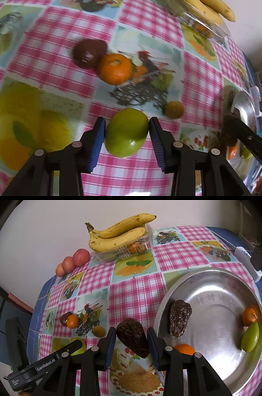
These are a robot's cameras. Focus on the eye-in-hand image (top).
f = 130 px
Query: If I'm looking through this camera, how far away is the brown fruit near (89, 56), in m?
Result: 0.127
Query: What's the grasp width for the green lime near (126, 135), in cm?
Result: 3.7
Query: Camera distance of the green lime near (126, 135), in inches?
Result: 4.1
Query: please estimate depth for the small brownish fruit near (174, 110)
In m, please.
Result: 0.150
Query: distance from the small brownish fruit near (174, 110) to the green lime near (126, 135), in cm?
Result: 7.6
